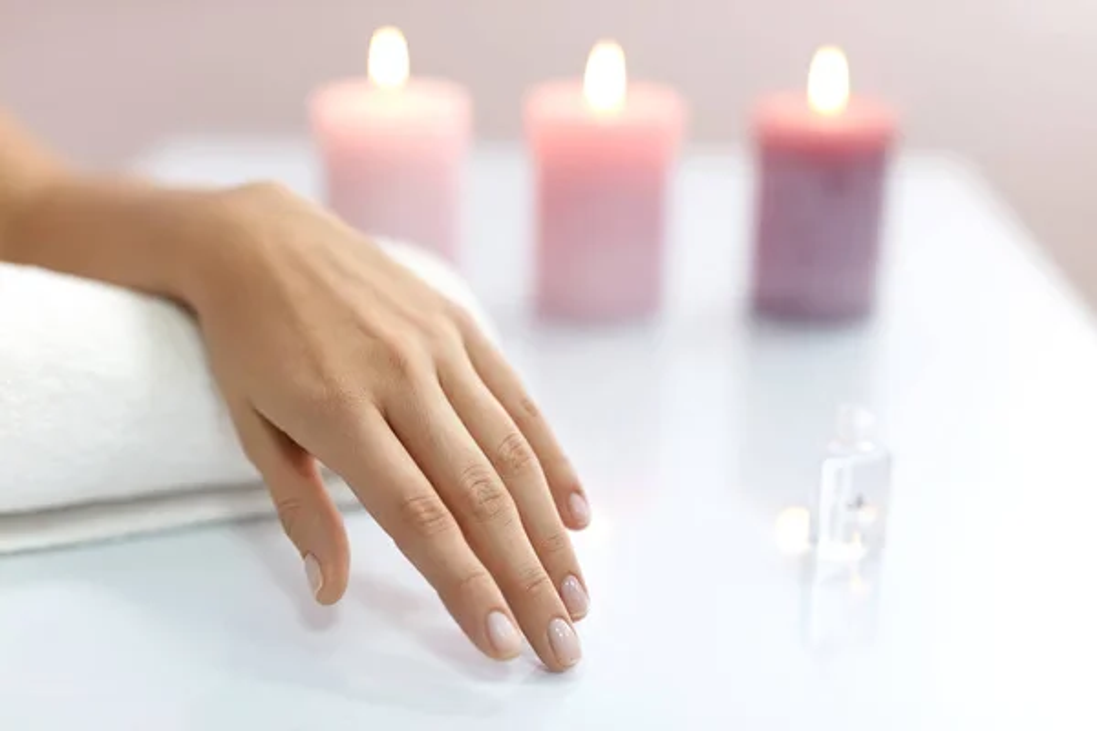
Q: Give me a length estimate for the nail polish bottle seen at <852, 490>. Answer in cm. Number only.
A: 5.1
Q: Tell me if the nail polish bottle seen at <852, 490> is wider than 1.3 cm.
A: Yes
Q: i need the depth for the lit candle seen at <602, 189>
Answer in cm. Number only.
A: 99.2
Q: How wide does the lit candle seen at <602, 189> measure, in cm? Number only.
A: 5.5
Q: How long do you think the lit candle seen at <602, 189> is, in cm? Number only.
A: 11.7
